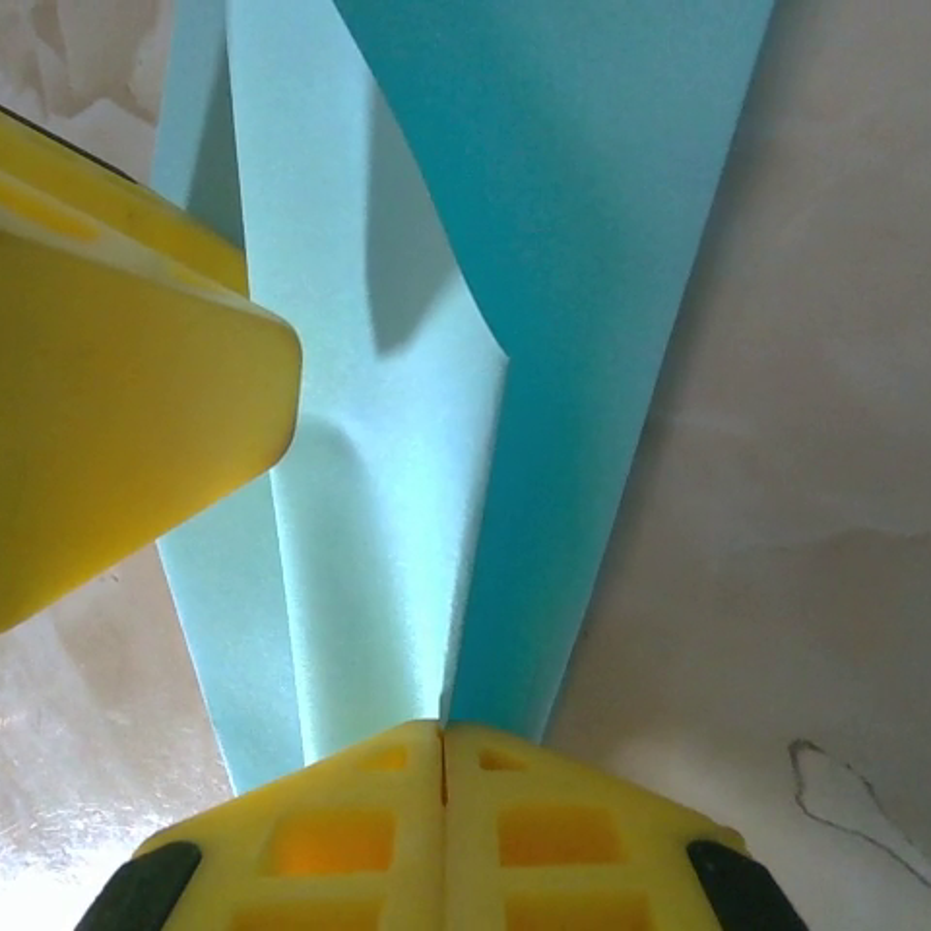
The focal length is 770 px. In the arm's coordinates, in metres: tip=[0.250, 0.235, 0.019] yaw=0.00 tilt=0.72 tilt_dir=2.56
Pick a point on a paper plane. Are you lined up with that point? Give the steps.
Paper plane: at (379, 526)
Where the gripper would land if lowered straight down: (479, 737)
Offset right in the image ~ -0.014 m
Offset up in the image ~ 0.027 m
Image right, in the arm's axes = (cos(yaw), sin(yaw)) = (cos(0.00), sin(0.00)) = (1.000, 0.000)
Image up, in the arm's axes = (-sin(yaw), cos(yaw)) = (0.000, 1.000)
Move = offset right * image right + offset up * image up = -0.014 * (1.000, 0.000) + 0.027 * (0.000, 1.000) = (-0.014, 0.027) m
New position = tip + move = (0.250, 0.235) + (-0.014, 0.027) = (0.236, 0.262) m
Distance to move = sqrt((-0.014)**2 + 0.027**2) = 0.030 m
Lined up (within 0.02 m)? 0.030 >= 0.02, so no
